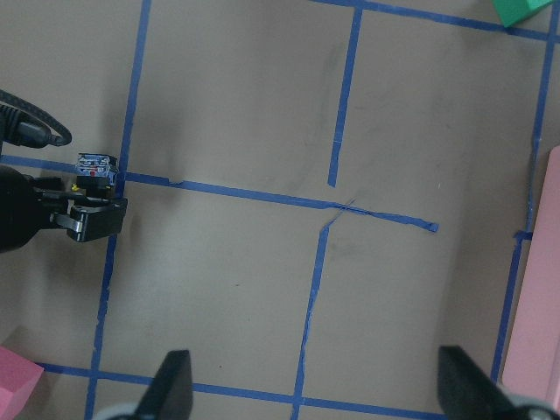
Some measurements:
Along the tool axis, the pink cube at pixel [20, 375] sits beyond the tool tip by 10.5 inches.
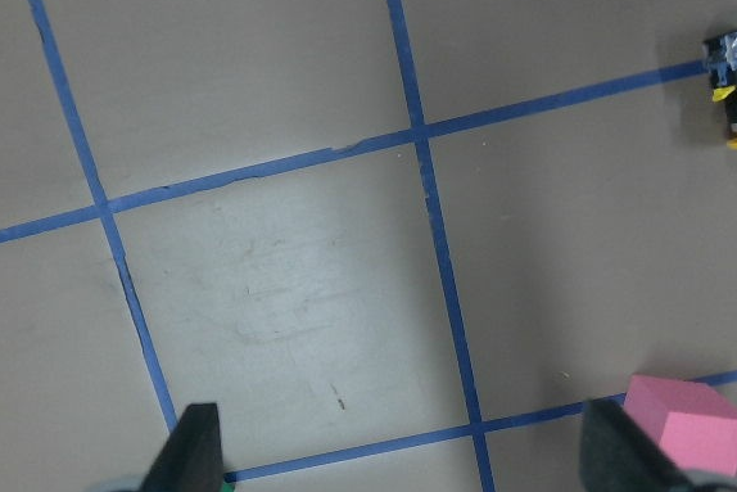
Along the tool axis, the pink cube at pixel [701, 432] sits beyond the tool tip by 9.3 inches.
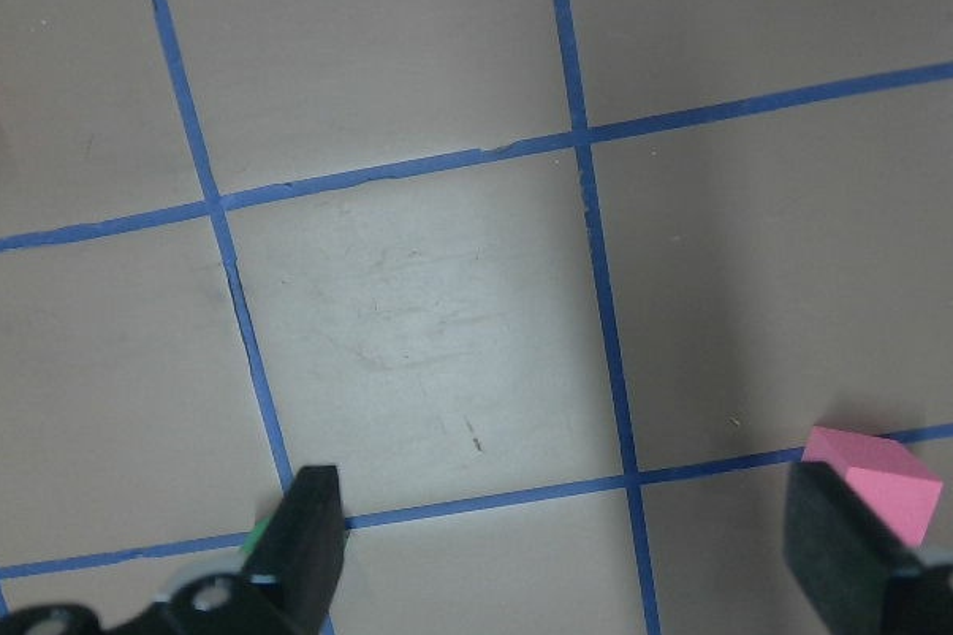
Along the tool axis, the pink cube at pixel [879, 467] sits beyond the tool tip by 10.9 inches.
